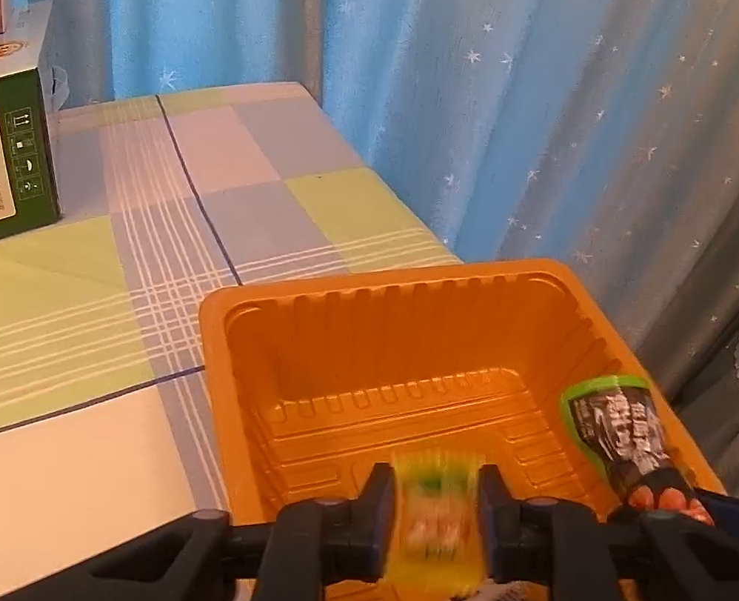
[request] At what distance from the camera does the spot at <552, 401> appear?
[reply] Around 31.2 centimeters.
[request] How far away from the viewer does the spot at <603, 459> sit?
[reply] About 19.9 centimeters from the camera.
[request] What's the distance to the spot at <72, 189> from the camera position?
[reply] Estimated at 41.7 centimeters.
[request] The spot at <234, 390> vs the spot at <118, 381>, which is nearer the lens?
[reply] It looks like the spot at <234, 390> is nearer.
